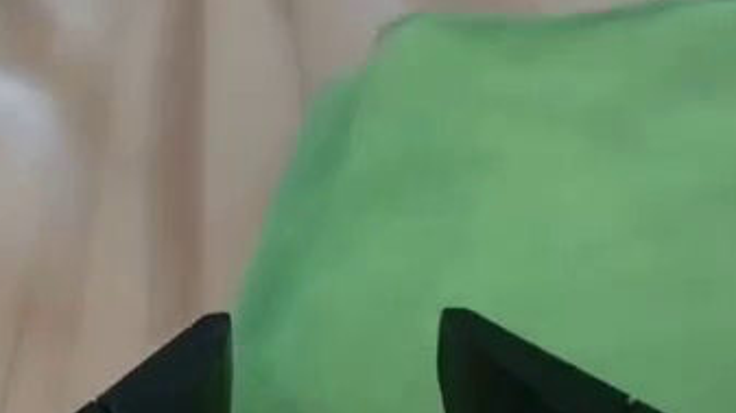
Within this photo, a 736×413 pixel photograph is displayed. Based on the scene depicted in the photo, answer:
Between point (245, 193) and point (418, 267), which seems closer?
point (418, 267)

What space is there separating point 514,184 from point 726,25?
0.091 meters

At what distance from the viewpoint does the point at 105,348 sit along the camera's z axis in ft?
0.729

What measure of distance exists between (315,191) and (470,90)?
67 mm

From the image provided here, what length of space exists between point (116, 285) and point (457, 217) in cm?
11.9

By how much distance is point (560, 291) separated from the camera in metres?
0.200

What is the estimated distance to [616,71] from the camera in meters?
0.250

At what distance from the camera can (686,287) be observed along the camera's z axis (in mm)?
193

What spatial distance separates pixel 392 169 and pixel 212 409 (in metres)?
0.170

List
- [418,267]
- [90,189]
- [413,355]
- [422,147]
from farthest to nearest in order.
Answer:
1. [90,189]
2. [422,147]
3. [418,267]
4. [413,355]

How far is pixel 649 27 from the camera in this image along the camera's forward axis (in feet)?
0.848

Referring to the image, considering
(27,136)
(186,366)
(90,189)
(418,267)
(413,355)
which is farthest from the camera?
(27,136)

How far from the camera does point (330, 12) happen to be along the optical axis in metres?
0.326

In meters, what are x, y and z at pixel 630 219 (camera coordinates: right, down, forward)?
(0.073, 0.004, 0.211)

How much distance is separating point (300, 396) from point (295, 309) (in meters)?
0.030

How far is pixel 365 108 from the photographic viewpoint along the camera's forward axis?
27.0 centimetres

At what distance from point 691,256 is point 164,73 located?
9.26 inches

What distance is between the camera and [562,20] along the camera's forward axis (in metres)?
0.274

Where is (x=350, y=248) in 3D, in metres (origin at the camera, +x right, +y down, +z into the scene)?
(-0.006, 0.013, 0.228)

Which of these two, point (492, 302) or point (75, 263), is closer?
point (492, 302)

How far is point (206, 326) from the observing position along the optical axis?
0.096 m

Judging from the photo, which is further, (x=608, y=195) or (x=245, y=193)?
(x=245, y=193)

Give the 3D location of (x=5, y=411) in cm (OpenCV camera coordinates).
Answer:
(-11.7, 6.7, 21.3)
